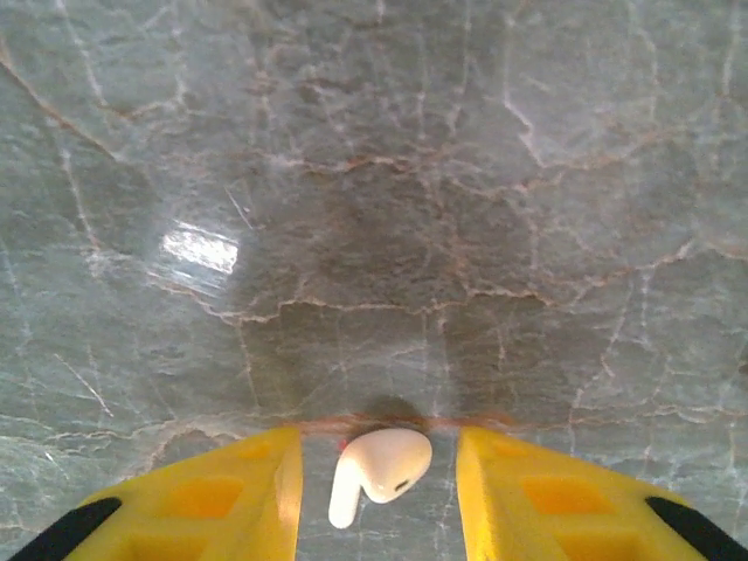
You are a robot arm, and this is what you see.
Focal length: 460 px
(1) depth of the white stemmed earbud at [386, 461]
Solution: approximately 3.7 inches
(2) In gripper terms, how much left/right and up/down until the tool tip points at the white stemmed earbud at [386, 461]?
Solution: 0.0 inches right / 0.1 inches down
